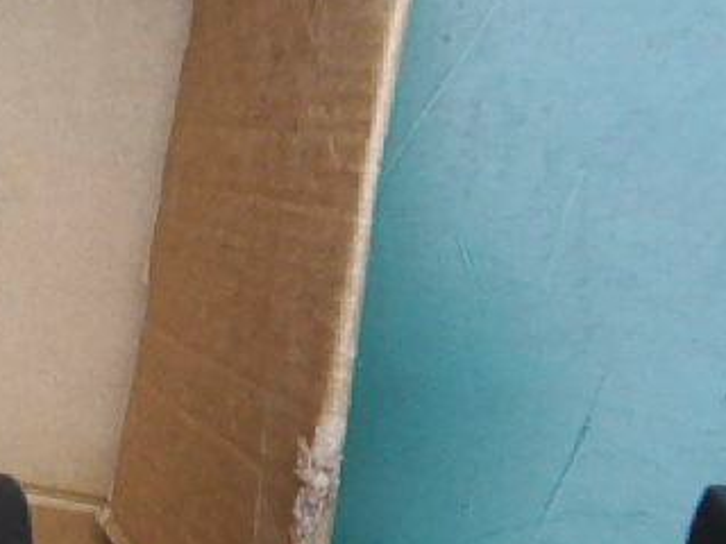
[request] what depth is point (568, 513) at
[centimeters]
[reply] Close to 28.5 centimeters.
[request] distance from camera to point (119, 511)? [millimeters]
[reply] Point (119, 511) sits about 274 millimeters away.
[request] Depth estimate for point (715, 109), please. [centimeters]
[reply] Roughly 28.3 centimeters.
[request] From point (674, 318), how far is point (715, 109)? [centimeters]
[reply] 5.3 centimeters or so.
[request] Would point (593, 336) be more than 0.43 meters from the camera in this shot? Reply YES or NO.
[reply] NO.
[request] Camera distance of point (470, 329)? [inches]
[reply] Somewhere near 11.2 inches.
